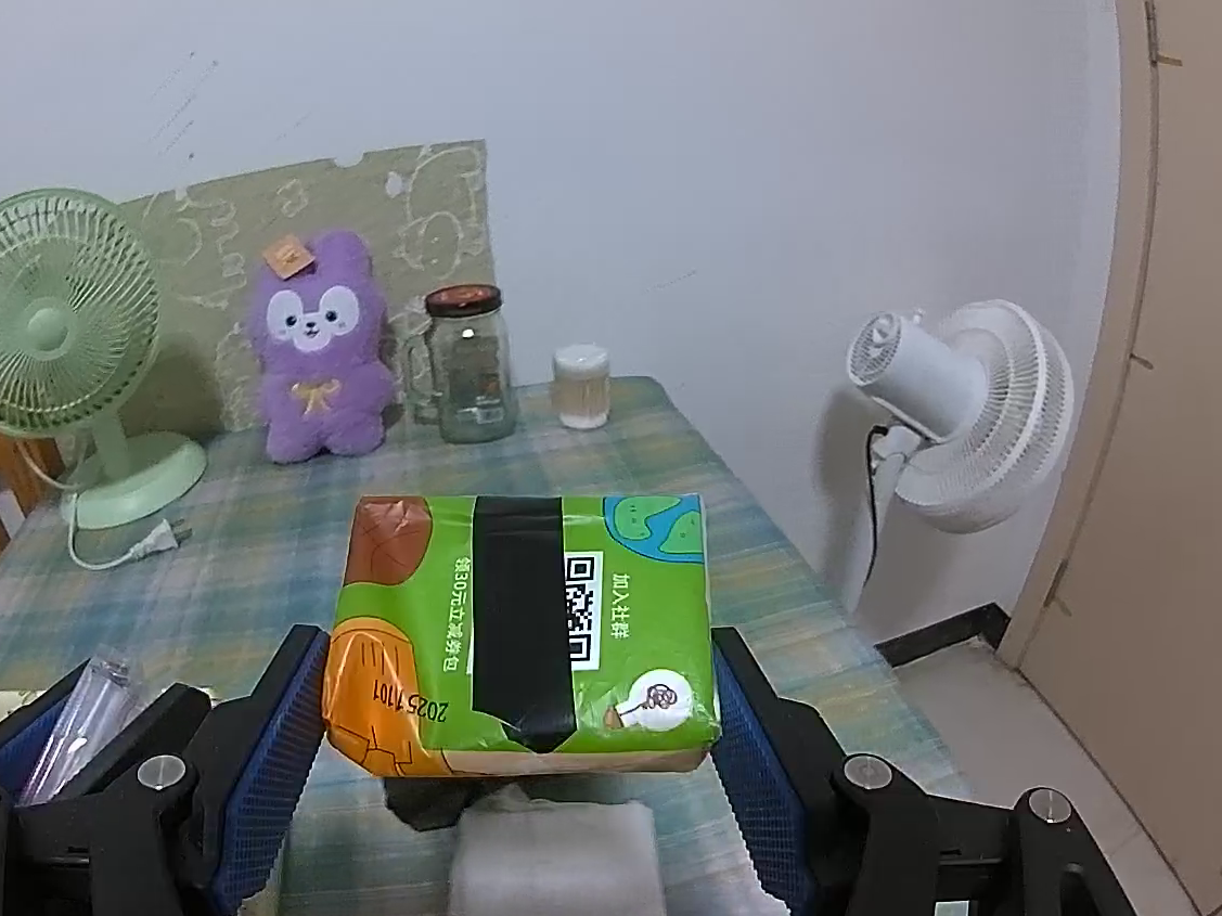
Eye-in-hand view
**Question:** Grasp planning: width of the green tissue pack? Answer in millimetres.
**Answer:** About 68 millimeters across.

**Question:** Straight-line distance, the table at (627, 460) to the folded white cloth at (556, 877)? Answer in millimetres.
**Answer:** Around 404 millimeters, point to point.

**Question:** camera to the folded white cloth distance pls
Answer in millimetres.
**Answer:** Looks like 247 millimeters.

